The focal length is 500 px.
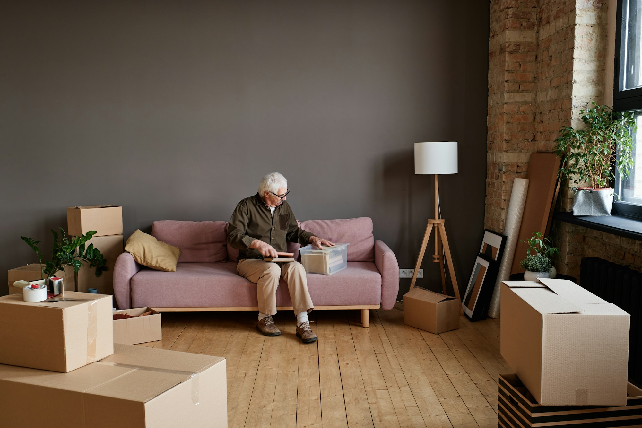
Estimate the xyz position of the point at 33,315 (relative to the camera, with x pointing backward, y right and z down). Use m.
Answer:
(-1.83, -1.05, 0.37)

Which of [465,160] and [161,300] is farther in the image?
[465,160]

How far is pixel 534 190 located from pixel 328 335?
199 cm

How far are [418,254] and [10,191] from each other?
3.82m

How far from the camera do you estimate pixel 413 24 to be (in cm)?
455

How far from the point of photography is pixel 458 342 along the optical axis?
11.9 ft

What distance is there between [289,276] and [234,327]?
65 cm

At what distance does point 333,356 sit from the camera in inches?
133

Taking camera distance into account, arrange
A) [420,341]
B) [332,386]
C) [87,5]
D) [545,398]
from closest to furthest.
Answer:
[545,398], [332,386], [420,341], [87,5]

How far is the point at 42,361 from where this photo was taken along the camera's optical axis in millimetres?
1833

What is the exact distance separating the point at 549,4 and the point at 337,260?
2.62 metres

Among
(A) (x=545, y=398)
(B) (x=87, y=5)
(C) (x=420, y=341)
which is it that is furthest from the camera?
(B) (x=87, y=5)

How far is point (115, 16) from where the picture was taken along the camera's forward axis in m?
4.49

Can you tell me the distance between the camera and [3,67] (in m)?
4.50

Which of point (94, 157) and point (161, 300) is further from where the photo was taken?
point (94, 157)

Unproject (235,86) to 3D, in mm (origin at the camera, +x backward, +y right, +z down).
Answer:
(-4578, -786, -1169)

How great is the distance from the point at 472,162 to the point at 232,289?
2476mm

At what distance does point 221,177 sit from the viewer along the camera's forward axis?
183 inches

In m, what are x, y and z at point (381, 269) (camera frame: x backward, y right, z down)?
(-3.93, 0.48, 0.43)

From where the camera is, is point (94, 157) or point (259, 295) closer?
point (259, 295)

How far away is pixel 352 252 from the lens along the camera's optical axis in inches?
173

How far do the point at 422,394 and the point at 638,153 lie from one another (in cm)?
216

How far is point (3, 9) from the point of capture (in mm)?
4453
